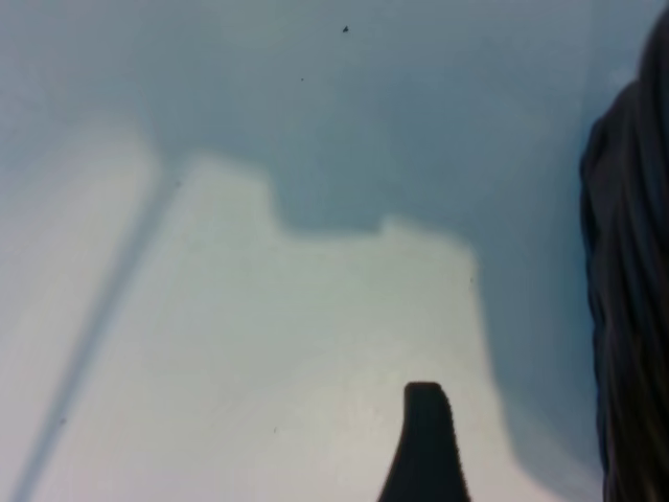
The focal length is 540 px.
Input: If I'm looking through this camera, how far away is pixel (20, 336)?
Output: 14.8 cm
